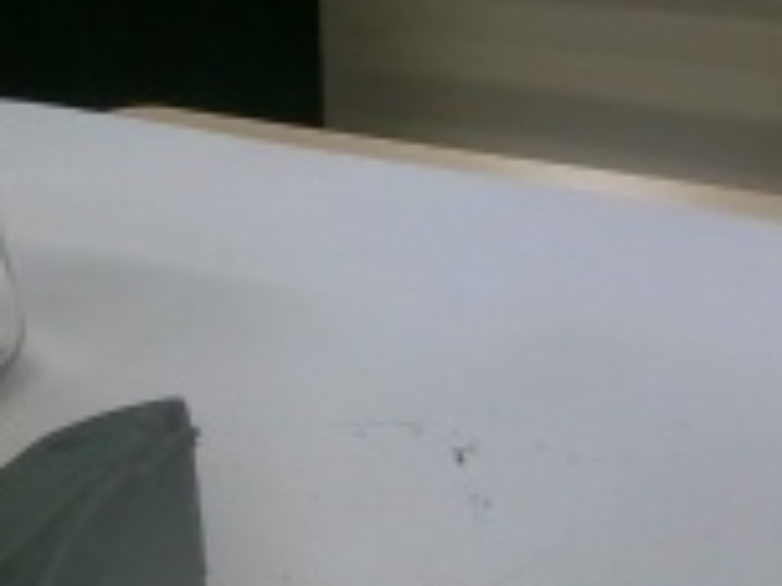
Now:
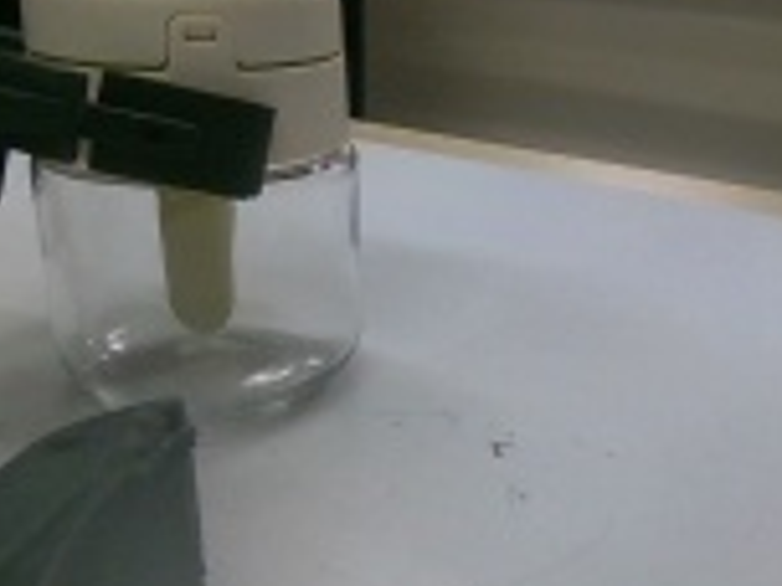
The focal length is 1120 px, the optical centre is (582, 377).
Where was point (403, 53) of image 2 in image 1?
[357, 59]
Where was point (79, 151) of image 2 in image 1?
moved
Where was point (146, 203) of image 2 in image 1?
moved
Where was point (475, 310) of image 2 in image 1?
[436, 318]
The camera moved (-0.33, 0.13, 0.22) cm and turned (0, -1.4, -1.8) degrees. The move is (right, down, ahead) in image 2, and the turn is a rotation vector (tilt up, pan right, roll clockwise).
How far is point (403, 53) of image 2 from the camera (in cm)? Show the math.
In image 1: (357, 59)
Lens distortion: small
With the camera's turn undone = (357, 59) rotated by (0, 1.4, 1.8) degrees = (395, 54)
Shift in x = 395 − 403 = -8 px, too small to triangulate
Estimated depth ≈ 176.0 cm
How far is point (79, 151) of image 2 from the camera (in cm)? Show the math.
In image 1: it moved, so can't triangulate
Estimated depth ≈ 24.4 cm
